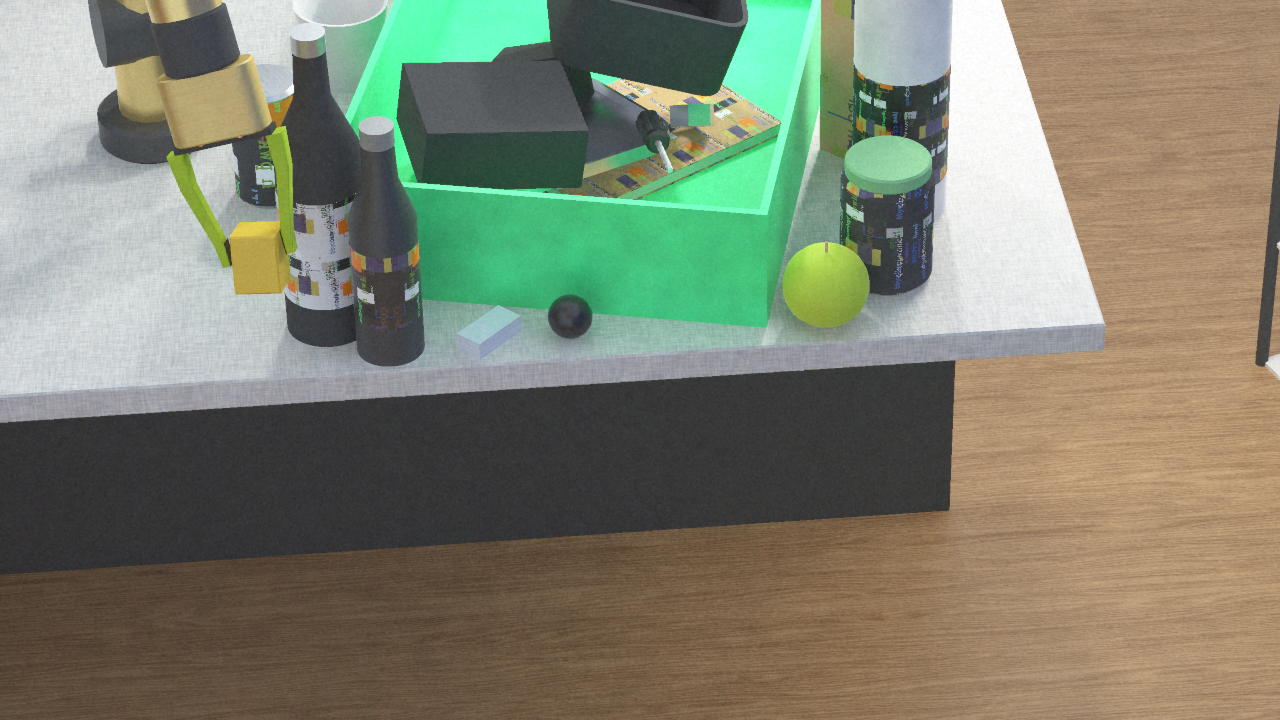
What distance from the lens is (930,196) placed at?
3.421 meters

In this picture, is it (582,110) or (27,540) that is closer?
(582,110)

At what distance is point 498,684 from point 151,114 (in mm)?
949

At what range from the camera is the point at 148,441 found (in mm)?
4403

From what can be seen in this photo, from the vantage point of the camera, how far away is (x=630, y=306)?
3.438m

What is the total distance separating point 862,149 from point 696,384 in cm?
102.3

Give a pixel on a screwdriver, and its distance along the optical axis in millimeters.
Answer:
(654, 135), 3504 millimeters

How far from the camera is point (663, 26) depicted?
352.5 cm

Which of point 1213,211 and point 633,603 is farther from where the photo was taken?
point 1213,211

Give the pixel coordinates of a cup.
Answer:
(345, 35)

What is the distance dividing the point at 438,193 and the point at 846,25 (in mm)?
432

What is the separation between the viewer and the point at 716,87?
358.2 cm

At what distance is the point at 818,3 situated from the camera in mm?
3646

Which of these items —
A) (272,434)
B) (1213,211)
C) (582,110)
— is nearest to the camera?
(582,110)

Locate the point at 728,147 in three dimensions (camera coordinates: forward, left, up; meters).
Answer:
(3.638, -0.083, 0.200)

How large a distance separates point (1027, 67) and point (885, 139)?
1.959m

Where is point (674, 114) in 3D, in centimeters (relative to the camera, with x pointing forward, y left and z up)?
(363.4, -3.2, 23.1)

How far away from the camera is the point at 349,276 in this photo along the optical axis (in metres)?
3.380

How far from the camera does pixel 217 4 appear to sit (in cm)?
316.7
